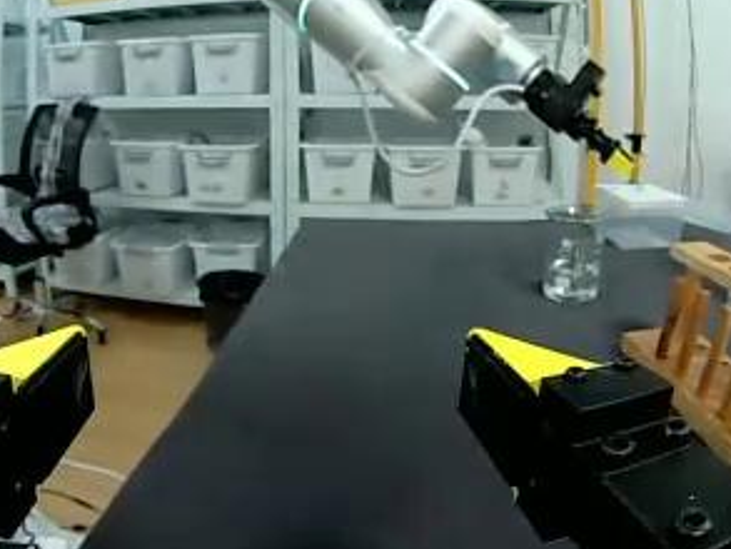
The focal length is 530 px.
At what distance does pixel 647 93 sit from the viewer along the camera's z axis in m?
2.244

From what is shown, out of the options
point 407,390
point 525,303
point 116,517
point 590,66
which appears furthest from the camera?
point 590,66

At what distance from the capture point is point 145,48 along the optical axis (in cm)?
181.5

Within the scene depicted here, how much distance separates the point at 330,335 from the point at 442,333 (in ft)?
0.303

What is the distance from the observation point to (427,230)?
0.766 m

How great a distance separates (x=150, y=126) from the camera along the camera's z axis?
2.273 metres

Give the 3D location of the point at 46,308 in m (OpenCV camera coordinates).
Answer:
(-1.257, 0.194, 1.844)

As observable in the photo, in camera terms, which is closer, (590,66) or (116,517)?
(116,517)

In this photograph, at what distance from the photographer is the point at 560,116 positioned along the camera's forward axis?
677mm

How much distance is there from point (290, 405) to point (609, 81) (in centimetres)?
244.4

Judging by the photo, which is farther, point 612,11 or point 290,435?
point 612,11

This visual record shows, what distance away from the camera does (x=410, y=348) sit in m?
0.409

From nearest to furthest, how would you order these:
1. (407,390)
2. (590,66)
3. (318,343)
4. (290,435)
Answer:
(290,435) → (407,390) → (318,343) → (590,66)

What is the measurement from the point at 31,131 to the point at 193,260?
0.889 meters

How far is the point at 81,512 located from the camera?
1.058m

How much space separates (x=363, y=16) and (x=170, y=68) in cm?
152.6

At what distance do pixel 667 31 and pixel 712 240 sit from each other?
2.146 m

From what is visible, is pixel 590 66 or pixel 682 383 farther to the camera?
pixel 590 66

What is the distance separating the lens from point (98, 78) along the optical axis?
6.030 feet

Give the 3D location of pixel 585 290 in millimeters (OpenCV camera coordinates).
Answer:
(213, 25, 483)

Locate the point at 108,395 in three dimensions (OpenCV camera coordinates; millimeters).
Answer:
(-823, 441, 1580)

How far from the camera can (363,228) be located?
30.52 inches

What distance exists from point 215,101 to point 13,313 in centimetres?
127.9
